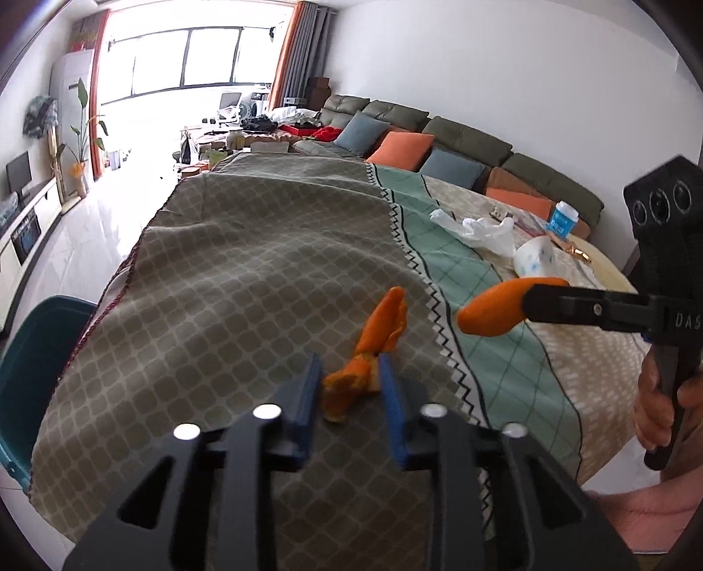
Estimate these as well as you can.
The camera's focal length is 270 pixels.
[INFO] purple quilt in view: No
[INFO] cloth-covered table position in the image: (246, 272)
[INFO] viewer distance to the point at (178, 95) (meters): 2.70
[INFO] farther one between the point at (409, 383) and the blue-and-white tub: blue-and-white tub
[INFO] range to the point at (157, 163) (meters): 2.34
